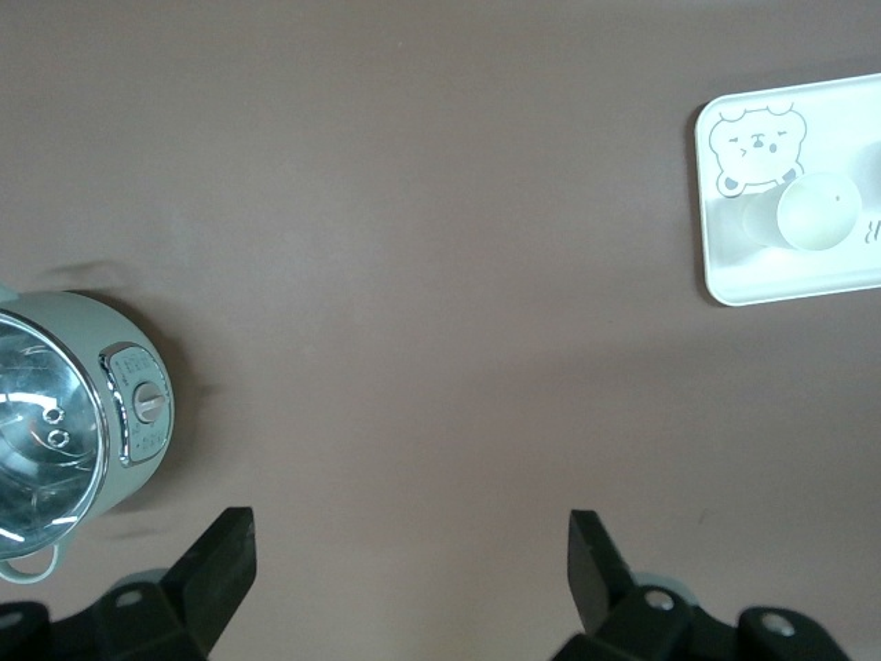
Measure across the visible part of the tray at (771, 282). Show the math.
True size ≈ 22.2 cm
Edge pixels: (785, 87), (801, 296)
Apparent size = √((801 - 785)² + (296 - 87)²) = 210 px
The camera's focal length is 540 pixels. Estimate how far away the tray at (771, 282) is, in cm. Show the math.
Distance = focal length · true size / apparent size = 540 · 22.2 / 210 = 57.1 cm
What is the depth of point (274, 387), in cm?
60.6
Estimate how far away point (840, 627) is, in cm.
63.4
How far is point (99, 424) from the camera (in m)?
0.48
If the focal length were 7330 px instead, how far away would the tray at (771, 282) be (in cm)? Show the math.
Distance = focal length · true size / apparent size = 7330 · 22.2 / 210 = 774.9 cm
